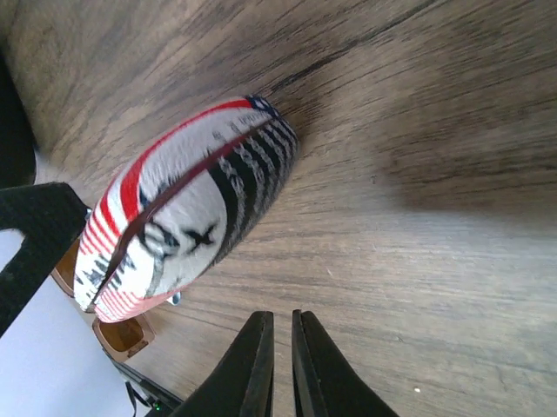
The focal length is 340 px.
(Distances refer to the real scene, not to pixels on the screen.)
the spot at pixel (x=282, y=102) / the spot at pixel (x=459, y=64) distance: 0.051 m
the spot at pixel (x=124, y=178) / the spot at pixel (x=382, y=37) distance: 0.069 m
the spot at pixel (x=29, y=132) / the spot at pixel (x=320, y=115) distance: 0.277 m
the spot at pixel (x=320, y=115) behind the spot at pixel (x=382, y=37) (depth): 0.021 m
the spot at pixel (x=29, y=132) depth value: 0.272 m
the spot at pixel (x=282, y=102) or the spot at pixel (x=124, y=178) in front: the spot at pixel (x=124, y=178)
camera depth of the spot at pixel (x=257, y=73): 0.107 m
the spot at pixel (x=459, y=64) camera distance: 0.072 m
